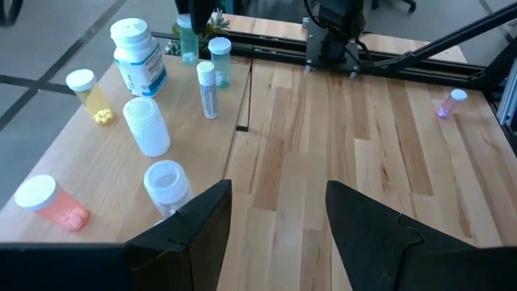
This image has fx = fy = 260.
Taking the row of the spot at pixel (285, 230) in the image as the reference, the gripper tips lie above it.
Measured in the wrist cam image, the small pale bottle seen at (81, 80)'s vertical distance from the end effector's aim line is 0.030 m up.
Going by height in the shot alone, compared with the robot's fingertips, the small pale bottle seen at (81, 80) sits higher.
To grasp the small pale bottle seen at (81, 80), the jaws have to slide left.
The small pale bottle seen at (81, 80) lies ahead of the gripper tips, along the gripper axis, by 0.178 m.
